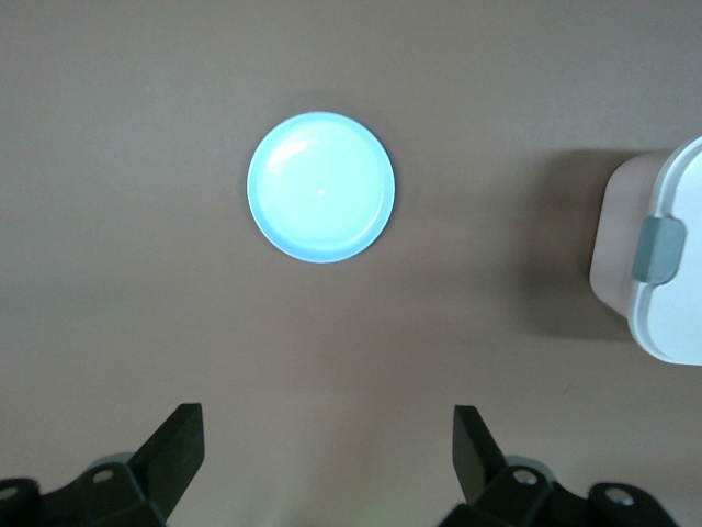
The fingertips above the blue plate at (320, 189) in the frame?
no
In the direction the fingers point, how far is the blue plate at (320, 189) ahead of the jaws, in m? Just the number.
0.395
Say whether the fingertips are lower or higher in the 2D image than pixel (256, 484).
higher
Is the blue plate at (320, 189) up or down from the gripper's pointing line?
up
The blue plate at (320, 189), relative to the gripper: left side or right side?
left
